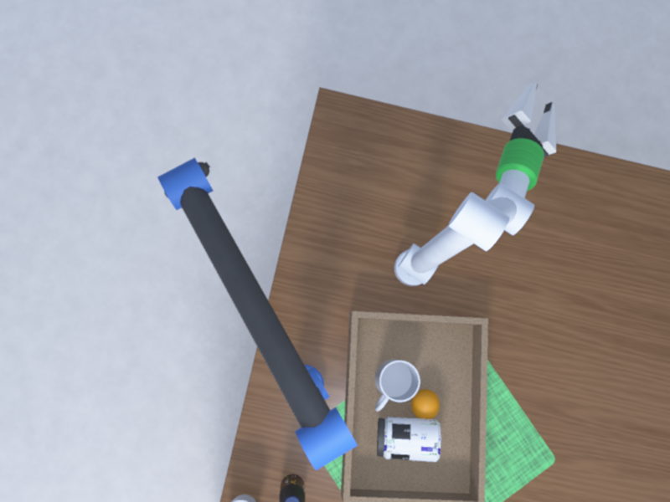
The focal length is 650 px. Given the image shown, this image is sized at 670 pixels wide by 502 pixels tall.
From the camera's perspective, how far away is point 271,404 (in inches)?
56.76

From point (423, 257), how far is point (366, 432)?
444 mm

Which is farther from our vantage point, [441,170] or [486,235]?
[441,170]

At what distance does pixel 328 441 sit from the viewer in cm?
97.2

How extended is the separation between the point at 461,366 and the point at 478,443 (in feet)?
0.576

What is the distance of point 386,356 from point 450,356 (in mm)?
146

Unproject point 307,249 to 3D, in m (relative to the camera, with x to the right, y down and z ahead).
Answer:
(-0.063, -0.003, 1.494)

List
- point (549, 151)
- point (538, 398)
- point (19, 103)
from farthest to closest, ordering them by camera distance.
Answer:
point (19, 103)
point (538, 398)
point (549, 151)

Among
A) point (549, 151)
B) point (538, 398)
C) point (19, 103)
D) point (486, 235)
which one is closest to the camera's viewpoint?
point (486, 235)

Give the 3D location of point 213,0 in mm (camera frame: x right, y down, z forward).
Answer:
(-461, -956, 2466)

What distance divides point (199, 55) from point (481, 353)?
162.9 cm

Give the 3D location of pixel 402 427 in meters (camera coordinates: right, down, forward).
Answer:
(0.142, 0.372, 1.365)

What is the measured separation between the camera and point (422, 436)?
4.436ft

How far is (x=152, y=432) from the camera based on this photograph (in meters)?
2.237

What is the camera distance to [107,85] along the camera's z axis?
239.5 cm

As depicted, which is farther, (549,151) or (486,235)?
(549,151)

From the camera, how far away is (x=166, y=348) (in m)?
2.279

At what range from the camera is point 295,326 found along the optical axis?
1.468m

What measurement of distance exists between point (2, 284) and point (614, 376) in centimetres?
198.5

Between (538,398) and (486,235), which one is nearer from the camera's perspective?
(486,235)

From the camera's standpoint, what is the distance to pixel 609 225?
60.84 inches

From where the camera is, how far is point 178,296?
230.6cm

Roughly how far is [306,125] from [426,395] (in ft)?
4.330
